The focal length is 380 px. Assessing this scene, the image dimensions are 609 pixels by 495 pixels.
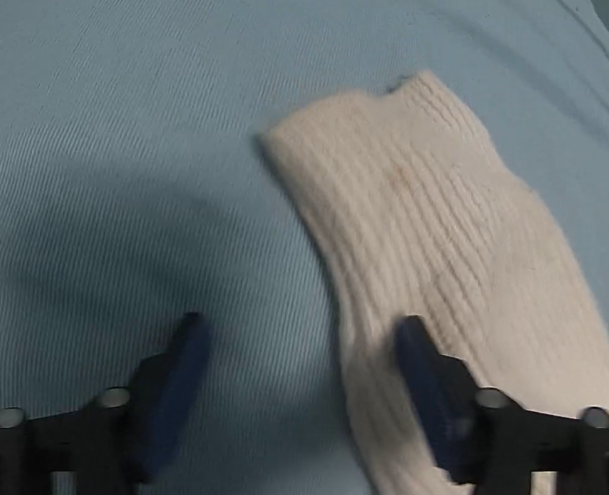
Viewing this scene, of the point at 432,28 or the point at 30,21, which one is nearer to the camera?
the point at 30,21

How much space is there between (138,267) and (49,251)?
31mm

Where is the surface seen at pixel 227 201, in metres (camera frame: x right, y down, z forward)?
(-0.027, -0.016, 0.131)

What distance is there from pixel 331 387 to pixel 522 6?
362 mm

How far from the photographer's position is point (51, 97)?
0.368ft

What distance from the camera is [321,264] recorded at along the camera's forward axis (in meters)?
0.138

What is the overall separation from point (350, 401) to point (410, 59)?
0.172 metres

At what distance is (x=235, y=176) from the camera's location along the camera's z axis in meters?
0.134

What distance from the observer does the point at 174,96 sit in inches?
5.25

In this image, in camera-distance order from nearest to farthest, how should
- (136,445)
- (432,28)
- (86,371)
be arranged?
(136,445)
(86,371)
(432,28)

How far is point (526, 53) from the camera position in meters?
0.241

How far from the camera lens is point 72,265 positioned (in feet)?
0.349

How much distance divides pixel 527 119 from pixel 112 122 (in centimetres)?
24.5

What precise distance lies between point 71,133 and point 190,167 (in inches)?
1.83

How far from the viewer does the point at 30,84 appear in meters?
0.110

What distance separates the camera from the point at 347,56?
169mm

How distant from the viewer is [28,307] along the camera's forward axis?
0.098m

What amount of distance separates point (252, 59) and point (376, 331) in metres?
0.122

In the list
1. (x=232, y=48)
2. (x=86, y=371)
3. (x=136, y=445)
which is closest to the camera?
(x=136, y=445)

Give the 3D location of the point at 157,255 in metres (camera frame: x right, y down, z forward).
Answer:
(-0.047, 0.003, 0.118)

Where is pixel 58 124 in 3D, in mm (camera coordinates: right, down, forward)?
(-88, -43, 112)

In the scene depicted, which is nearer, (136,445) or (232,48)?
(136,445)

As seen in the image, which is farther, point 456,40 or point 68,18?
point 456,40
